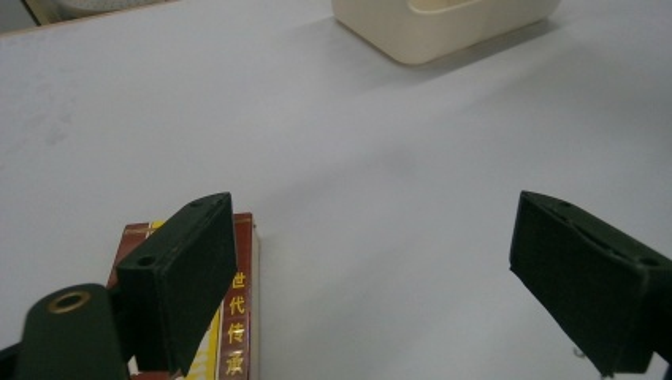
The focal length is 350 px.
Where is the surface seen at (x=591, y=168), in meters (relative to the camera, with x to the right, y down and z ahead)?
(0.166, -0.014, 0.222)

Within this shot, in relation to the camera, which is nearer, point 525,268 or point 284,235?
point 525,268

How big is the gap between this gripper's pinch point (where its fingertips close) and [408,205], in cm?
9.2

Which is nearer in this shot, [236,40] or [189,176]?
[189,176]

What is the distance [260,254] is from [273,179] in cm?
5.1

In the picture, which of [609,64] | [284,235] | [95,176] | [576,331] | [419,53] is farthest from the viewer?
[609,64]

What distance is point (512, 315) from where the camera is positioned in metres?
0.159

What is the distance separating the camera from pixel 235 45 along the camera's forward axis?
1.040ft

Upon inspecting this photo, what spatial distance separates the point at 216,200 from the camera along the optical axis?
90mm

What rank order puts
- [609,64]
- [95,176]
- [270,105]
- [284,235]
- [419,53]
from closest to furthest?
[284,235] < [95,176] < [270,105] < [419,53] < [609,64]

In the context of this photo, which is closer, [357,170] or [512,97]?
[357,170]

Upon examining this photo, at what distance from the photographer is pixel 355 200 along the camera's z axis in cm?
20.2

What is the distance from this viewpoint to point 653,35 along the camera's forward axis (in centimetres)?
34.2

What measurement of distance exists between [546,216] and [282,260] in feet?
0.411

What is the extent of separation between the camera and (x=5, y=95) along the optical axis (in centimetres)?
26.0

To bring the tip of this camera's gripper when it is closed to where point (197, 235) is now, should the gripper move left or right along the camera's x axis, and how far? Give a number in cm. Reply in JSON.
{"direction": "left", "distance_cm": 4.0}

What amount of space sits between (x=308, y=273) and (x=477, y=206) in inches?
4.15

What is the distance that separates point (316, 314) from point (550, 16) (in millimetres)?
403

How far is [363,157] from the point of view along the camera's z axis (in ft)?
0.738

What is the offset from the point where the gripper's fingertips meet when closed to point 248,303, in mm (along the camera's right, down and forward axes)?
(-45, 38, 25)

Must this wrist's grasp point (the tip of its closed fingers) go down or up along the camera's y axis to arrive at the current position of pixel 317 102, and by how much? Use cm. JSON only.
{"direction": "up", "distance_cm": 7.5}

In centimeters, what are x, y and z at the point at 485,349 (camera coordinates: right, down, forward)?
(6.5, 7.0, 14.9)

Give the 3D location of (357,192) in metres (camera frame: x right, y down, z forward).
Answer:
(0.012, 0.001, 0.206)

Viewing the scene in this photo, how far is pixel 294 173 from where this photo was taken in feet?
0.706

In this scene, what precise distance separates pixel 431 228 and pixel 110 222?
0.178m

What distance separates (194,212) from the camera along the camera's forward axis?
84mm

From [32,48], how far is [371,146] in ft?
1.047
